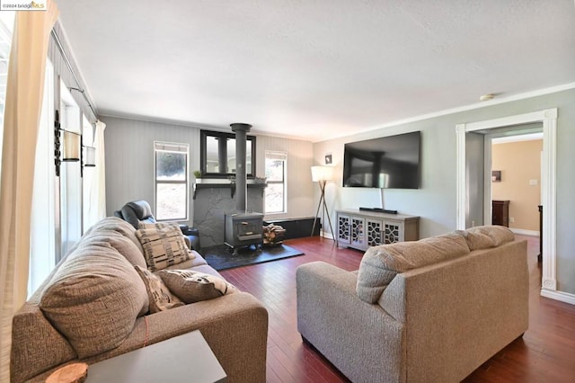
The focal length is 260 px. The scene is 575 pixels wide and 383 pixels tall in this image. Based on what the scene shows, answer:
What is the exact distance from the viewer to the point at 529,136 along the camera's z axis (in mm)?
5660

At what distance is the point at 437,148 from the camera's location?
4121 millimetres

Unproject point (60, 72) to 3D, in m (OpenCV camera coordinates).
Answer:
(-1.74, -0.91, 2.02)

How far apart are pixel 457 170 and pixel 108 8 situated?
4344mm

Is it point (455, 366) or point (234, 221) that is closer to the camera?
point (455, 366)

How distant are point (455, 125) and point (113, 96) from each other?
476cm

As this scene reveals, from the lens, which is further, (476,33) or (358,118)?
(358,118)

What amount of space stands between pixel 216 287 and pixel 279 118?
3.50 metres

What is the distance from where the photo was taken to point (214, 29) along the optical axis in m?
1.91

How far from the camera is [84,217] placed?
297 centimetres

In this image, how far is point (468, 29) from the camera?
1.88m

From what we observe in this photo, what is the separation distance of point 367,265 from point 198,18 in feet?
6.40

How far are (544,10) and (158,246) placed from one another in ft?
11.5

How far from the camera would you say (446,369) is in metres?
1.52

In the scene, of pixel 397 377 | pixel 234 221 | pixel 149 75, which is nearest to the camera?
pixel 397 377

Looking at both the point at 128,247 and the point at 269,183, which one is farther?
the point at 269,183

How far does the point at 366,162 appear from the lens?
514 cm

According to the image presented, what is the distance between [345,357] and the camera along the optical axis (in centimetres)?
167

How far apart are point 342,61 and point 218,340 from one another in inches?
93.0

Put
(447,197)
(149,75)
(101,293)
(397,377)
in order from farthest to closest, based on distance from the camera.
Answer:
(447,197) → (149,75) → (397,377) → (101,293)

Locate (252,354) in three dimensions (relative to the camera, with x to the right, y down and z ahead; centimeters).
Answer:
(-17, 82, 132)

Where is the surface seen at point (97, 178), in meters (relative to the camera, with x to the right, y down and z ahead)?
(-2.49, -0.17, 3.44)

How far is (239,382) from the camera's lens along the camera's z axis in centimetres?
128
